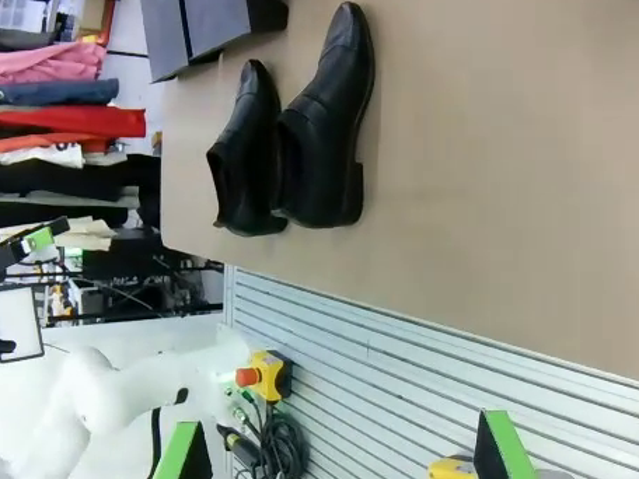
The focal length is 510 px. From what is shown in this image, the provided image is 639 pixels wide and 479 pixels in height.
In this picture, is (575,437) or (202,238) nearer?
(575,437)

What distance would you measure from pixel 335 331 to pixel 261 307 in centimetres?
25.6

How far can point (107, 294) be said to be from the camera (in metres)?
3.71

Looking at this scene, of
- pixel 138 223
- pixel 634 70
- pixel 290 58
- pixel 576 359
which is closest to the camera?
pixel 634 70

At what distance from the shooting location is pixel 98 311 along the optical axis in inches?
144.22

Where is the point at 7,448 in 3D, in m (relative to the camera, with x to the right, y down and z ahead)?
(-0.809, 0.519, 1.054)

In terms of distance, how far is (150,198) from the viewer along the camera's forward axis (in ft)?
7.42

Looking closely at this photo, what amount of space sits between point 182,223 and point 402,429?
620 mm

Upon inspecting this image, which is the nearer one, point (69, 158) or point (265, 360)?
point (265, 360)

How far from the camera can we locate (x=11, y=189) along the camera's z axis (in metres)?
1.82

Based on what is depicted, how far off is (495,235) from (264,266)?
41.9 centimetres

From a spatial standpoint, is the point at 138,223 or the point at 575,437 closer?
the point at 575,437

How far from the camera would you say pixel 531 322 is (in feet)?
1.36

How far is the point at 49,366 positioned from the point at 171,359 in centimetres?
41.0

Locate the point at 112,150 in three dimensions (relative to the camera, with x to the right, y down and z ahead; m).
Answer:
(-0.922, -0.409, 2.129)

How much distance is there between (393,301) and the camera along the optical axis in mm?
556

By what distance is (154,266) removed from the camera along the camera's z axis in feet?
11.04

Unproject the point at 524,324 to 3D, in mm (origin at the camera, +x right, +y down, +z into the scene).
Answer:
(182, 73, 420)

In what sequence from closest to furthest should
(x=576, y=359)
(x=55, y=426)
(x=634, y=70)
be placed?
(x=634, y=70) → (x=576, y=359) → (x=55, y=426)

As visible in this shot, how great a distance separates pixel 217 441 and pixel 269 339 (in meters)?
0.41

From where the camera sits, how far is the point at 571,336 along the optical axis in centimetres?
38.2

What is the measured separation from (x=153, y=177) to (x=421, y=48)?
195.7 centimetres

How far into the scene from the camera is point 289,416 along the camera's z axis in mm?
983
